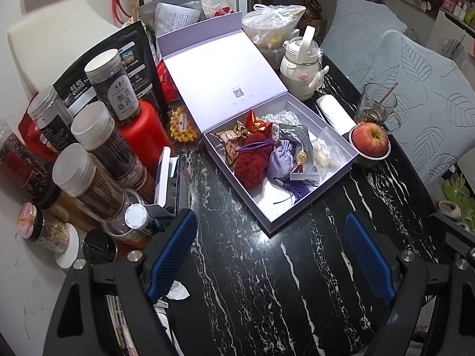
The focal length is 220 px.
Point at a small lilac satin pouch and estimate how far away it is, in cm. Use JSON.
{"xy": [283, 159], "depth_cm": 39.2}
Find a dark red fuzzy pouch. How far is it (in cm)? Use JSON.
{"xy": [251, 163], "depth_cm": 37.3}
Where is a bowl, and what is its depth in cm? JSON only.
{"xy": [372, 159], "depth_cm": 39.7}
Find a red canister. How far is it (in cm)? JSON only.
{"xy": [144, 133], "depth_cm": 31.3}
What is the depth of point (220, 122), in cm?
43.0
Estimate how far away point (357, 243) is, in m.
0.100
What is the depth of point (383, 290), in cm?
6.4
